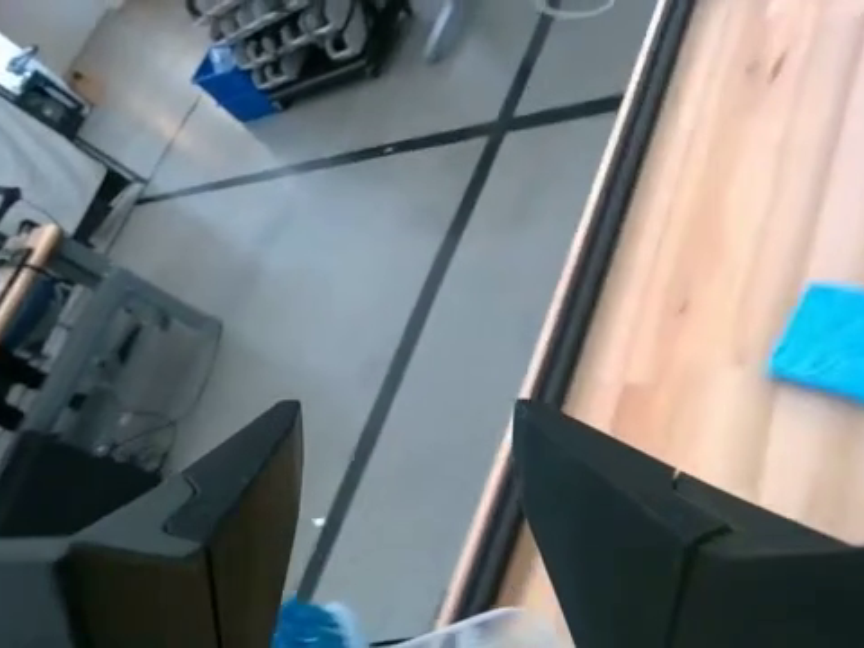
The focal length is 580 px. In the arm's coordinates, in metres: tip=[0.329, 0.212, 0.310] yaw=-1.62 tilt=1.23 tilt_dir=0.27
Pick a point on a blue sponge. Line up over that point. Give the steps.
Blue sponge: at (852, 351)
Spot straight below the gripper: below the image
Gap right in the image: about 0.102 m
Gap up in the image: about 0.154 m
Image right, in the arm's axes = (cos(yaw), sin(yaw)) = (cos(-1.62), sin(-1.62)) = (-0.049, -0.999)
Image up, in the arm's axes = (-sin(yaw), cos(yaw)) = (0.999, -0.049)
Move = gap right * image right + gap up * image up = 0.102 * (-0.049, -0.999) + 0.154 * (0.999, -0.049) = (0.149, -0.109) m
New position = tip + move = (0.329, 0.212) + (0.149, -0.109) = (0.478, 0.103) m
Distance to move = sqrt(0.149^2 + (-0.109)^2) = 0.185 m
Lined up to begin with (within 0.02 m)? 0.185 >= 0.02, so no
